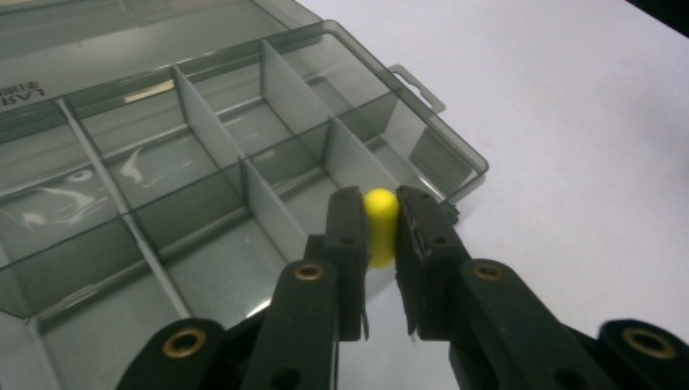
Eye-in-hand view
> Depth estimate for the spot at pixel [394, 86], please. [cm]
19.6 centimeters
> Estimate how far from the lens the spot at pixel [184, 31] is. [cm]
24.0 centimeters
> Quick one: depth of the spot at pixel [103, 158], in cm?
17.7 centimeters
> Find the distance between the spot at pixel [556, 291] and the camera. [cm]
19.2 centimeters
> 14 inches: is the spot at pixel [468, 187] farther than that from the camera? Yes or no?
no
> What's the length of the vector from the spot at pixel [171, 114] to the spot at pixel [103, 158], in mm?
41 millimeters
